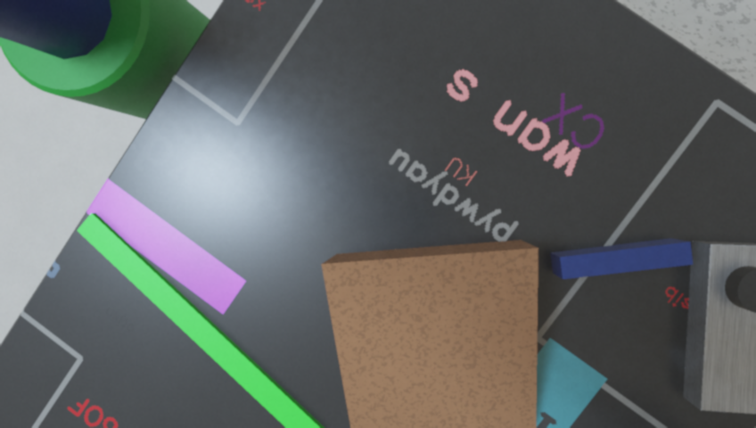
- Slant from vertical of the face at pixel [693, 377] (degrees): 0
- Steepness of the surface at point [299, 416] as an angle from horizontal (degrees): 1
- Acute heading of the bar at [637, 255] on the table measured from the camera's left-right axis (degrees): 8
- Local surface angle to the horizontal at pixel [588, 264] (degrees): 0
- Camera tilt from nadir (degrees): 6
